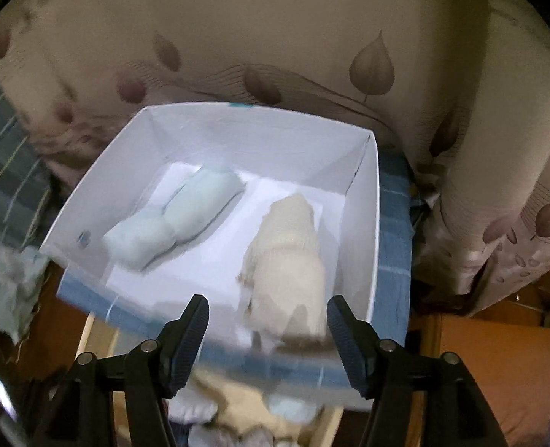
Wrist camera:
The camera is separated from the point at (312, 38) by 19.2 centimeters.
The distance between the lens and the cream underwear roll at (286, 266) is 16.4 centimeters.
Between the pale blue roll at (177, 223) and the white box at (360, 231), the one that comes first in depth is the white box.
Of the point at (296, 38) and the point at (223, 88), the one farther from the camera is the point at (223, 88).
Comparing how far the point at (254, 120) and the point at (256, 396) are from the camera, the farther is the point at (256, 396).
